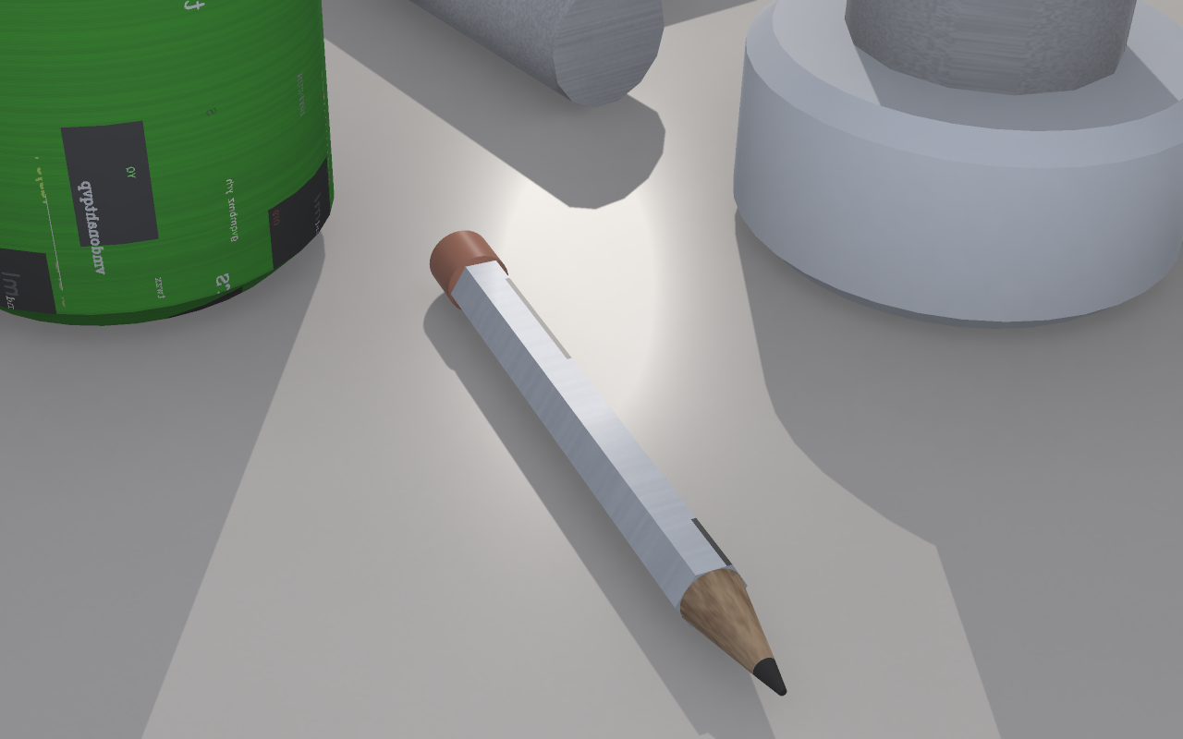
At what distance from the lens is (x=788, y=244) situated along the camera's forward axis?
0.271 meters

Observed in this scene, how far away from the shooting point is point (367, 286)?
270 mm

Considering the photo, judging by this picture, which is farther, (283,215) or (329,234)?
(329,234)

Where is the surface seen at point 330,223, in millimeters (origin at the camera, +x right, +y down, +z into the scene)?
(-45, -25, 286)

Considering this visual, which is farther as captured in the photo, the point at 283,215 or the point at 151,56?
the point at 283,215

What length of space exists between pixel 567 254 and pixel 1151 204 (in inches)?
3.67

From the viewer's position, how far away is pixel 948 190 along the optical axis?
0.248 meters

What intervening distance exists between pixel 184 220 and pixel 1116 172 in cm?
13.8

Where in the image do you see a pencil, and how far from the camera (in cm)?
[606, 455], 22.0 cm

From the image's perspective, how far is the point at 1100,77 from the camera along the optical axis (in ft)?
0.855

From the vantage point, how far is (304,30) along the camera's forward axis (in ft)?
0.825

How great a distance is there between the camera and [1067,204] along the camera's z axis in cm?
24.9

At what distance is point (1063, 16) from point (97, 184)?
144 millimetres

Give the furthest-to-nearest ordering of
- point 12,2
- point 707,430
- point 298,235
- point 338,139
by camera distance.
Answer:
point 338,139
point 298,235
point 707,430
point 12,2

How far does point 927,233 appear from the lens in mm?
253

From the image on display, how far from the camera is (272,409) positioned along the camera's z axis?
242mm

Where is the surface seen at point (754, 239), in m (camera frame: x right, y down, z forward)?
(0.028, -0.022, 0.286)

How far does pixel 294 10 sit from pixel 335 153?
6.1 centimetres
